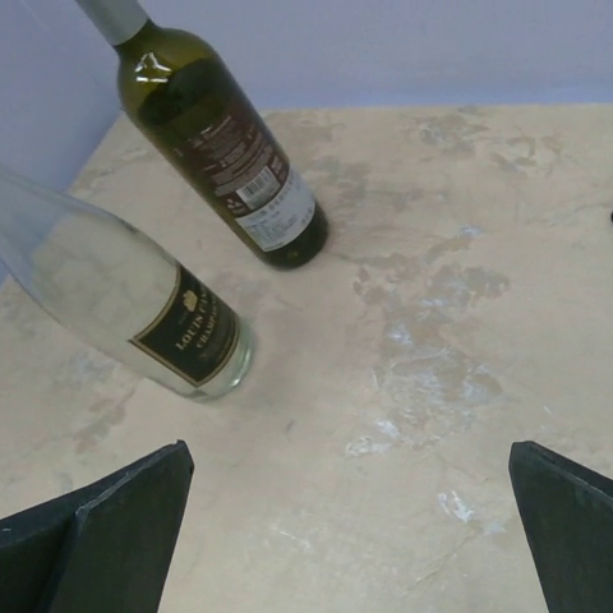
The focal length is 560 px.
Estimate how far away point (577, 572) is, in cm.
10.2
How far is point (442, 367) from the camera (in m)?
0.396
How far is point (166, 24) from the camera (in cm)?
60.3
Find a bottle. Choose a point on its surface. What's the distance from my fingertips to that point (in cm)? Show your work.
Where the fingertips would meet: at (349, 450), depth ≈ 14.6 cm
Bottle: at (188, 107), depth ≈ 35.4 cm
Ahead = object depth - fingertip depth = 35.4 - 14.6 = 20.8 cm
Right of the fingertips ≈ -10.7 cm
Down from the fingertips ≈ -16.8 cm
Straight-line distance = √(ahead² + right² + down²) = √(20.8² + (-10.7)² + (-16.8)²) = 28.8 cm
